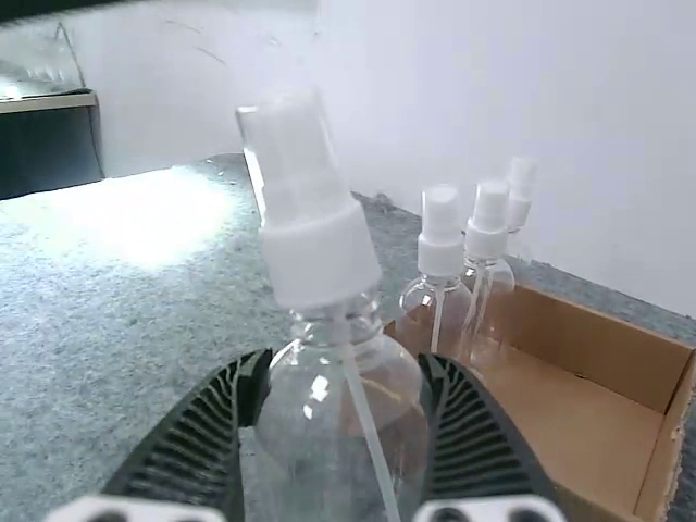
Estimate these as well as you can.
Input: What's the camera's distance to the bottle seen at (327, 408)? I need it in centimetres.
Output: About 11 centimetres.
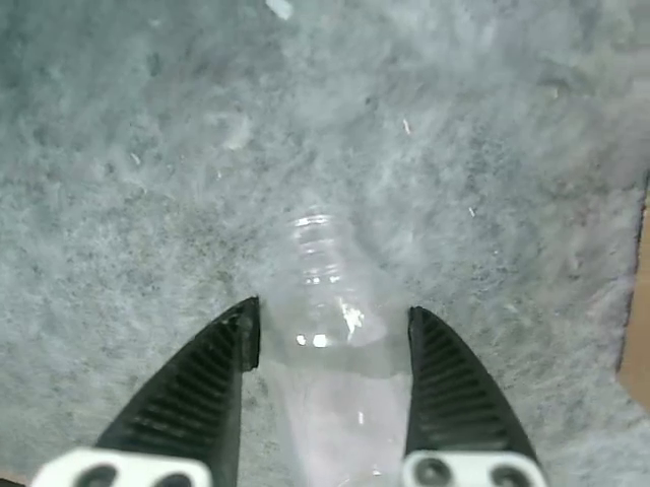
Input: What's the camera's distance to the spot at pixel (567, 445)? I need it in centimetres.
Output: About 18 centimetres.
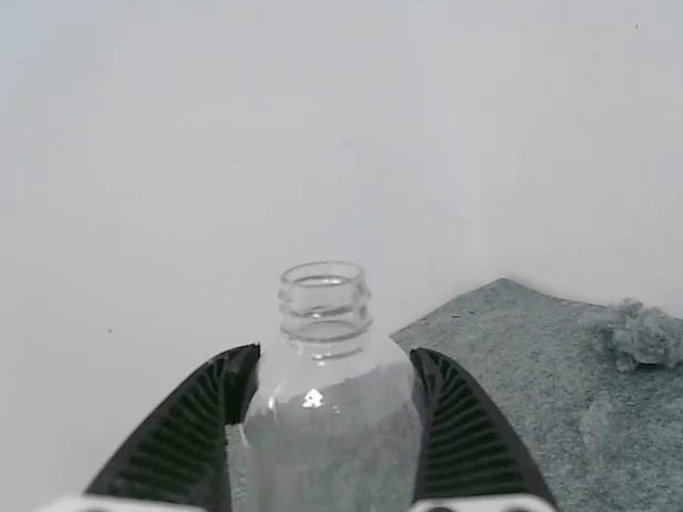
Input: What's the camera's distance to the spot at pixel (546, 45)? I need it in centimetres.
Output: About 50 centimetres.
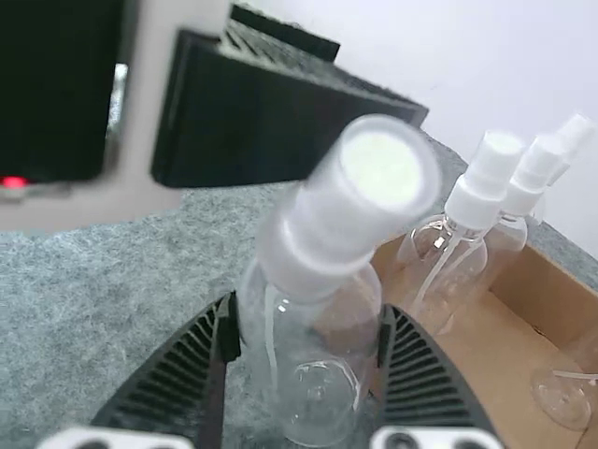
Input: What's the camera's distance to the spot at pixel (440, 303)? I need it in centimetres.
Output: About 24 centimetres.
